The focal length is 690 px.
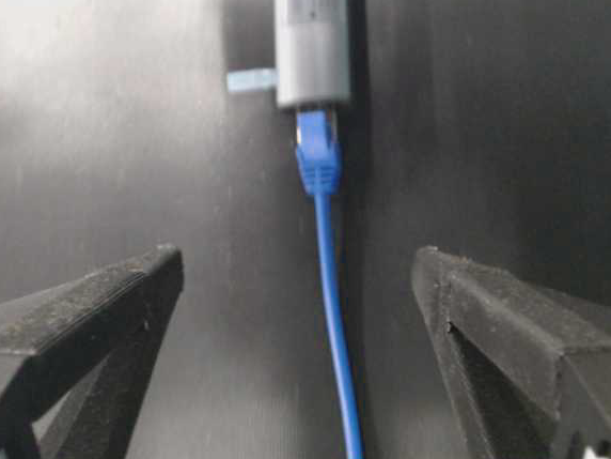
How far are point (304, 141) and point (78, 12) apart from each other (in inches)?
3.64

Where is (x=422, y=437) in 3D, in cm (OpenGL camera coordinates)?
(3.6, -6.3, -21.2)

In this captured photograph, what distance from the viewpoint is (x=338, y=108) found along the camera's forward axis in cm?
22.3

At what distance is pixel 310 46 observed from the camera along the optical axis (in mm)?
213

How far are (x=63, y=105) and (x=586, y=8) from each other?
0.174 meters

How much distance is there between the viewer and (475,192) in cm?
22.0

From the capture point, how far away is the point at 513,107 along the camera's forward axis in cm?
22.2

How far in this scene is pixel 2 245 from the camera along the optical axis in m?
0.229

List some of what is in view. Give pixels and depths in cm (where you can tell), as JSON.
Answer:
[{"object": "small pale tag", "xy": [251, 79], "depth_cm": 23.0}, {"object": "LAN cable", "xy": [334, 315]}, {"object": "blue-booted plug", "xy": [318, 149], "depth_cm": 21.5}]

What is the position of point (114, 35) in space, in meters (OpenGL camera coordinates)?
(-0.064, 0.065, -0.234)

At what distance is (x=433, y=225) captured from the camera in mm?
219

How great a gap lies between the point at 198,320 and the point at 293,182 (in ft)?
0.177

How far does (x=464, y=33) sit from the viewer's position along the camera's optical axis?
22.5 centimetres

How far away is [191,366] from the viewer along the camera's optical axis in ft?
0.723

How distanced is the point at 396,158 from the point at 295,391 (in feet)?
0.263
